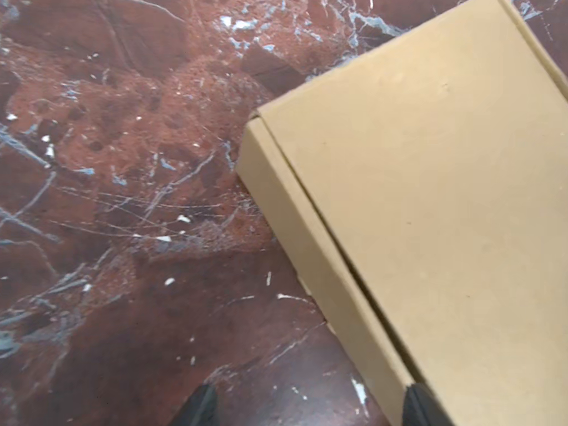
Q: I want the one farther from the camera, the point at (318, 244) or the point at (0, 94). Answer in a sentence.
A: Measured from the camera, the farther of the point at (318, 244) and the point at (0, 94) is the point at (0, 94).
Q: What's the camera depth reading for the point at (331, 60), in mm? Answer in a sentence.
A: The point at (331, 60) sits 207 mm from the camera.
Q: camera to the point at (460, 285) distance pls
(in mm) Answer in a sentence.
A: Measured from the camera, the point at (460, 285) is 136 mm away.
